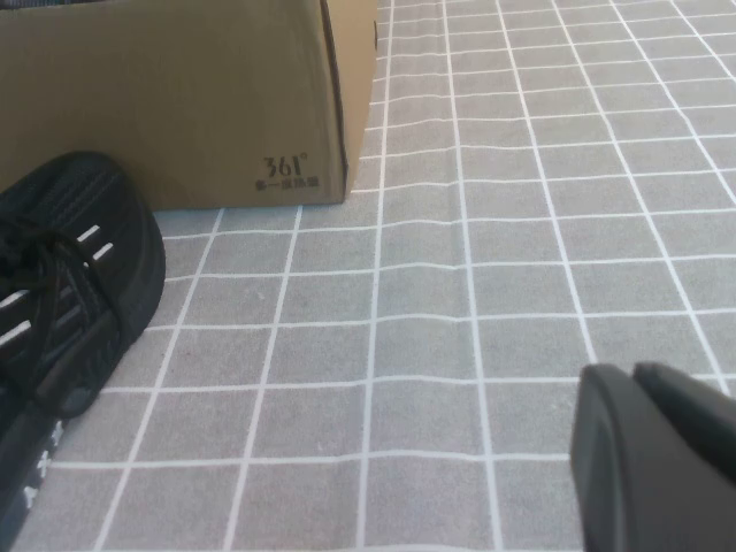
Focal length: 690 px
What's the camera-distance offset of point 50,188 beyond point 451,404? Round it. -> Approx. 5 cm
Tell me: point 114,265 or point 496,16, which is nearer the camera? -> Point 114,265
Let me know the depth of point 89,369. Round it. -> Approx. 30 cm
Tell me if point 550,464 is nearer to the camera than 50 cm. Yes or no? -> Yes
